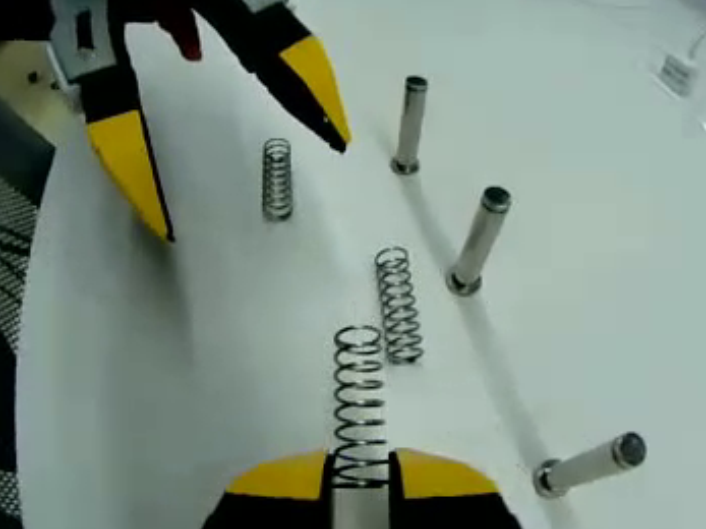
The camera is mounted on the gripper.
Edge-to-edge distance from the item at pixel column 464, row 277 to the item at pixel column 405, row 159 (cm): 6.9
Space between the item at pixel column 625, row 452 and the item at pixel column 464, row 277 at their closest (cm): 8.3
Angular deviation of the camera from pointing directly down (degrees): 35
